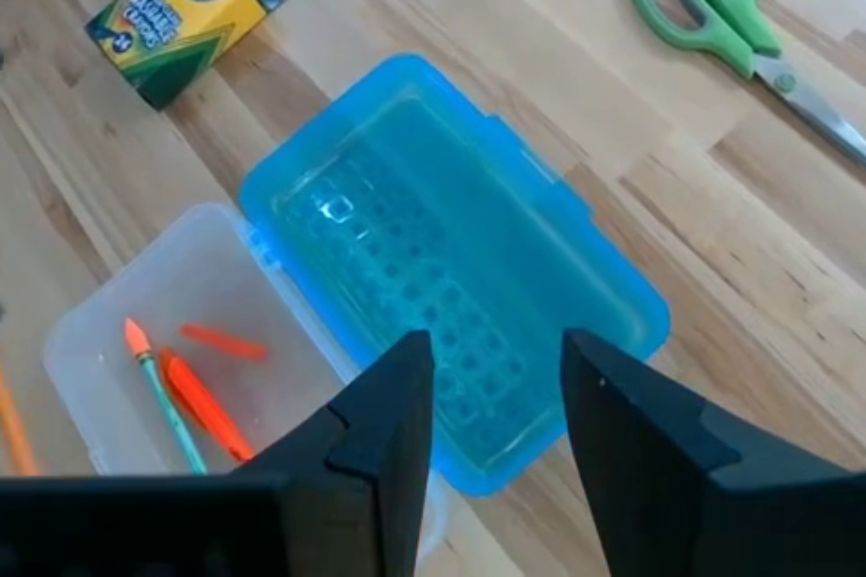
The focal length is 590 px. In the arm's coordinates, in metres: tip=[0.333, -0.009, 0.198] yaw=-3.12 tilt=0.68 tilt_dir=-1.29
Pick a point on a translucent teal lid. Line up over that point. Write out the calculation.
Translucent teal lid: at (447, 279)
Where the gripper would land: (553, 403)
Error right in the picture ≈ -0.056 m
Error up in the picture ≈ 0.068 m
Picture right, in the arm's axes = (cos(yaw), sin(yaw)) = (cos(-3.12), sin(-3.12)) = (-1.000, -0.022)
Picture up, in the arm's axes = (-sin(yaw), cos(yaw)) = (0.022, -1.000)
Move = error right × picture right + error up × picture up = -0.056 × (-1.000, -0.022) + 0.068 × (0.022, -1.000) = (0.057, -0.067) m
Goal = tip + move = (0.333, -0.009) + (0.057, -0.067) = (0.390, -0.076) m
Length of the move = √(0.057² + (-0.067)²) = 0.088 m
Lined up already (within 0.02 m)? 0.088 ≥ 0.02, so no
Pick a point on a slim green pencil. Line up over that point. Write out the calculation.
Slim green pencil: at (170, 418)
Where the gripper would land: (553, 403)
Error right in the picture ≈ -0.216 m
Error up in the picture ≈ -0.007 m
Picture right, in the arm's axes = (cos(yaw), sin(yaw)) = (cos(-3.12), sin(-3.12)) = (-1.000, -0.022)
Picture up, in the arm's axes = (-sin(yaw), cos(yaw)) = (0.022, -1.000)
Move = error right × picture right + error up × picture up = -0.216 × (-1.000, -0.022) + (-0.007) × (0.022, -1.000) = (0.216, 0.012) m
Goal = tip + move = (0.333, -0.009) + (0.216, 0.012) = (0.549, 0.003) m
Length of the move = √(0.216² + 0.012²) = 0.216 m
Lined up already (within 0.02 m)? 0.216 ≥ 0.02, so no
